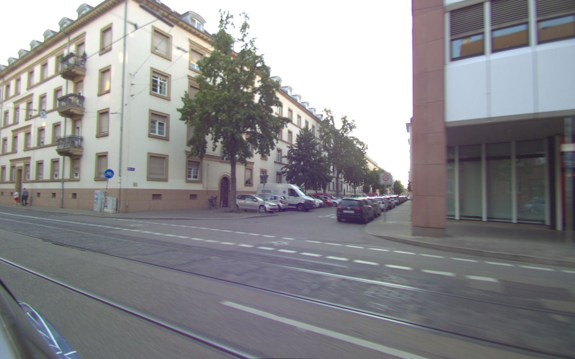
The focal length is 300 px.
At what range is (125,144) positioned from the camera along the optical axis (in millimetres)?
20828

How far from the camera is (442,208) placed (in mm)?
10190

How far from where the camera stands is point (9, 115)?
1343 inches

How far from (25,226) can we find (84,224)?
211cm

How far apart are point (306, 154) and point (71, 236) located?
30.7 m

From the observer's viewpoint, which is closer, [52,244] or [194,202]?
[52,244]

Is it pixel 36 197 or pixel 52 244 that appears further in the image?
pixel 36 197

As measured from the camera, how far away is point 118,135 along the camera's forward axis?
69.5ft

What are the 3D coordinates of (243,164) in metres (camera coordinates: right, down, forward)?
(-3.57, -1.26, 27.27)

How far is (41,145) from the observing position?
96.7 ft

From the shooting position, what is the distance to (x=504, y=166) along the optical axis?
43.8ft

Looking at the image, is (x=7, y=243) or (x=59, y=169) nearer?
(x=7, y=243)

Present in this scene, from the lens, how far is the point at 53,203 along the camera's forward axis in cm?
2645

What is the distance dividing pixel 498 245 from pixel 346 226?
737cm

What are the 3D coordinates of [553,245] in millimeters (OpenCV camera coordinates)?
(7789, 1881, 8606)

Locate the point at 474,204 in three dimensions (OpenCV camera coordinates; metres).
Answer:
(9.02, 1.18, 14.07)

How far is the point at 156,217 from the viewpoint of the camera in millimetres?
18607

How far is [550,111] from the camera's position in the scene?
29.2 ft

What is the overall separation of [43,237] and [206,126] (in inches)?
476

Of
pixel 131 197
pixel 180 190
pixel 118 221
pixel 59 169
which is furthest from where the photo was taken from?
pixel 59 169

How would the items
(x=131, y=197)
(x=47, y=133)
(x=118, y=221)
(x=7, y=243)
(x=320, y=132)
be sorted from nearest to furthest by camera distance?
(x=7, y=243), (x=118, y=221), (x=131, y=197), (x=47, y=133), (x=320, y=132)

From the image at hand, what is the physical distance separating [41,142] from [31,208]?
21.9 ft

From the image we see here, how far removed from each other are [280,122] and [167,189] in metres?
10.3
